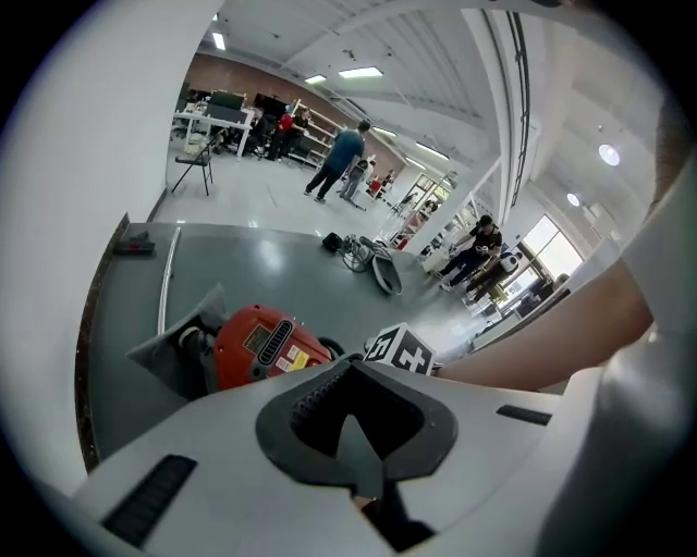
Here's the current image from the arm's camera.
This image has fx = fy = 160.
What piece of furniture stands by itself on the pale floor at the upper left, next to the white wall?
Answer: It is a dark folding chair.
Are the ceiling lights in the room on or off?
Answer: They are on.
Let me know the depth of the vacuum cleaner @ <261, 342>. Measure in m. Round it.
Answer: approximately 0.3 m
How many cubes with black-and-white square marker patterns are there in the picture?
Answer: There is one cube with black-and-white marker patterns.
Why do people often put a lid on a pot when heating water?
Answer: A lid keeps the heat in, so the water boils sooner.
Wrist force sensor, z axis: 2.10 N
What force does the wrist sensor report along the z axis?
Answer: The wrist sensor reports 2.10 N along the z axis.
